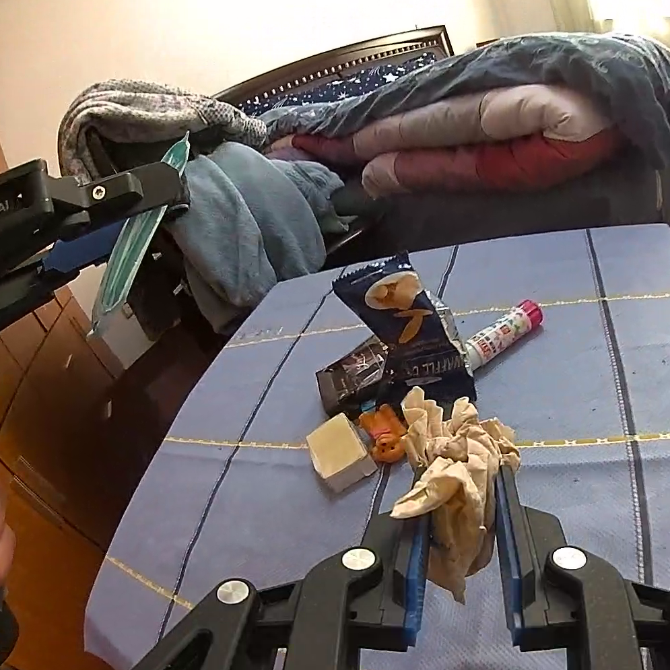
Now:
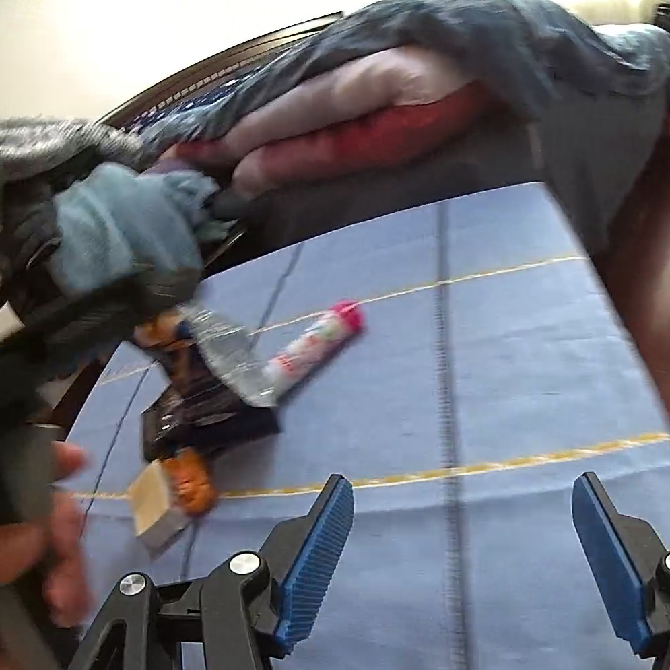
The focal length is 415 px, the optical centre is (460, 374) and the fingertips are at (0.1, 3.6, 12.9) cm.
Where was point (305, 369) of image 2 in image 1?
[495, 352]
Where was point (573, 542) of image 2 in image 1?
out of view
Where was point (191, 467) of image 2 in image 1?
[391, 421]
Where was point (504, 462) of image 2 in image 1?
[668, 434]
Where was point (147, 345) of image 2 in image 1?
[376, 308]
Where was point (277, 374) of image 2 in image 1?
[474, 352]
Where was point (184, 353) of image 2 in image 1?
[416, 320]
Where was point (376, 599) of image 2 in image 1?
[578, 526]
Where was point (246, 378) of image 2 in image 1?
[463, 350]
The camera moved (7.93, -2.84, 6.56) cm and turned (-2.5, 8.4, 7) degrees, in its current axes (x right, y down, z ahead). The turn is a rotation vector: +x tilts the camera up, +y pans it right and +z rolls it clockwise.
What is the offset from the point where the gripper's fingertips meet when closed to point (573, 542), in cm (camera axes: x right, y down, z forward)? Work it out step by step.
Match in image 1: out of view, so can't triangulate
Estimated depth ≈ 15.8 cm
Right of the camera ≈ 4.7 cm
Down from the camera ≈ 7.0 cm
From the fingertips = (right, down, depth) - fingertips = (4.7, 7.0, 15.8) - (0.1, 3.6, 12.9) = (4.6, 3.4, 2.9) cm
Would closing now pinch that exact spot? no
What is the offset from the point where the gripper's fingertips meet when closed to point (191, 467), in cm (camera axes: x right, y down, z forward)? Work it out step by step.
Match in image 1: (391, 421)
Lens distortion: too large to triangulate
Estimated depth ≈ 21.2 cm
Right of the camera ≈ -16.6 cm
Down from the camera ≈ 5.7 cm
From the fingertips = (right, down, depth) - fingertips = (-16.6, 5.7, 21.2) - (0.1, 3.6, 12.9) = (-16.7, 2.1, 8.3) cm
Would closing now pinch that exact spot? no
